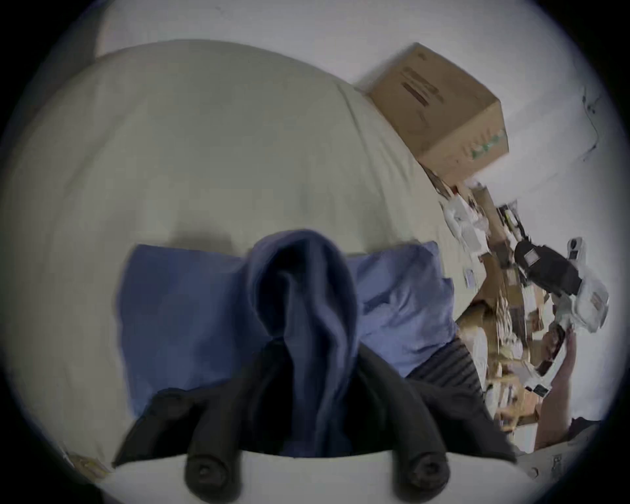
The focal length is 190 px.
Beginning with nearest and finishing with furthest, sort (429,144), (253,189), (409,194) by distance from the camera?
(253,189) < (409,194) < (429,144)

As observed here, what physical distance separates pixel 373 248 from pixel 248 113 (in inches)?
10.48

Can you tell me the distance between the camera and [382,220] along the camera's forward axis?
0.276m

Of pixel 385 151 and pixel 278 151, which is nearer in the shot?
pixel 278 151

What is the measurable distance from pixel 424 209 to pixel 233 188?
1.454ft

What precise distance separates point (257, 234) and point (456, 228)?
646mm

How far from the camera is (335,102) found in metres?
0.392

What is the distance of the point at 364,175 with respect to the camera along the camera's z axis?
29.7cm

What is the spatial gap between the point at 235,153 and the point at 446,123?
30.69 inches

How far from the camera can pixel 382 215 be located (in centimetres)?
28.3

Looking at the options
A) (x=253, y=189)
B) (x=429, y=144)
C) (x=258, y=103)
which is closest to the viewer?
(x=253, y=189)

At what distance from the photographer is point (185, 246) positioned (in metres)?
0.126

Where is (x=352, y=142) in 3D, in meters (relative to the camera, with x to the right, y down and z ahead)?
(0.075, -0.220, 0.328)

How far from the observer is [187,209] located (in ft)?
0.436

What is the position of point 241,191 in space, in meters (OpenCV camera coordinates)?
(-0.071, -0.060, 0.167)

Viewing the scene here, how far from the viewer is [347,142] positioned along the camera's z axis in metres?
0.317

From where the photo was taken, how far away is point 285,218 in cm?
18.3

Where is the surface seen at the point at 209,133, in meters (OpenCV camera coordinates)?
(-0.125, -0.142, 0.168)

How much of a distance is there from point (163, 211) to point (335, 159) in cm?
24.5

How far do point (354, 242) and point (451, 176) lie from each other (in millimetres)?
983

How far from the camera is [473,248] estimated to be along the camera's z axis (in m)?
0.547

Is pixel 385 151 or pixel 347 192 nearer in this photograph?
pixel 347 192
